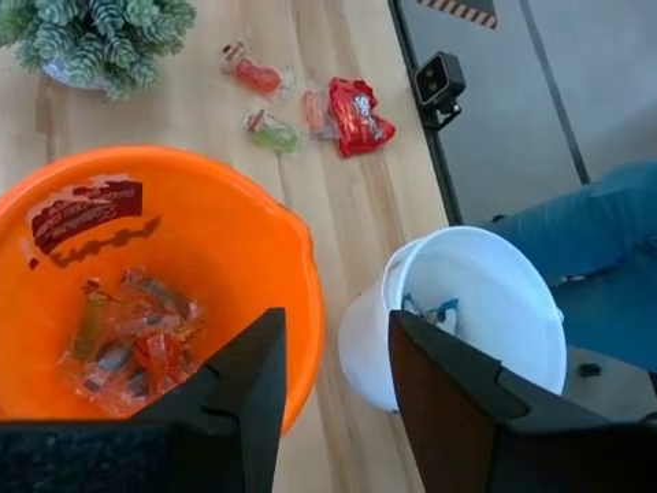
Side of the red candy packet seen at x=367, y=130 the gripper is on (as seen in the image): left
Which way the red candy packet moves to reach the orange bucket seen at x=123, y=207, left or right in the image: left.
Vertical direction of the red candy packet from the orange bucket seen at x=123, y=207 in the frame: up
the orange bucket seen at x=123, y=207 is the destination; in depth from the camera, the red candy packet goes closer
